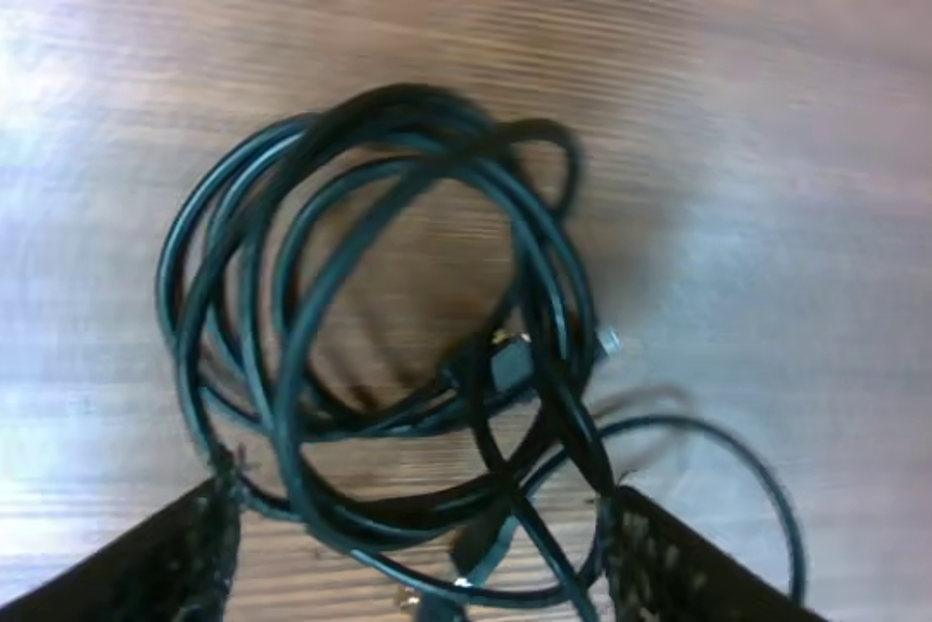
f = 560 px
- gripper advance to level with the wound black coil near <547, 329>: 0.112 meters.
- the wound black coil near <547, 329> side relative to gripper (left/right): Right.
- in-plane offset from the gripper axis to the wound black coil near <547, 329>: Right 0.044 meters, down 0.024 meters.
